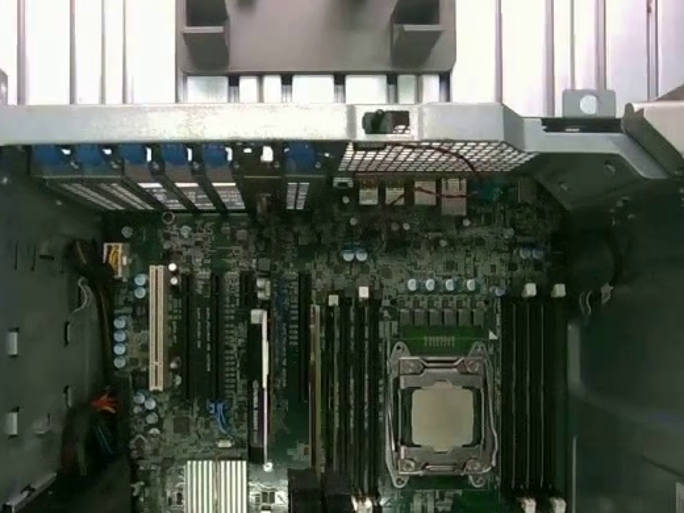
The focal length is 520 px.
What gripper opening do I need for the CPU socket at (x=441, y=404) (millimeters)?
approximately 76 mm

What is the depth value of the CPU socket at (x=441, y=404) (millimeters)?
approximately 360 mm

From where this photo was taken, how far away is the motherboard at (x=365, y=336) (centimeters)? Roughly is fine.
approximately 37 cm

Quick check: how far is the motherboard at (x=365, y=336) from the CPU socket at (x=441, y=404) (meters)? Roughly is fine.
approximately 0.07 m

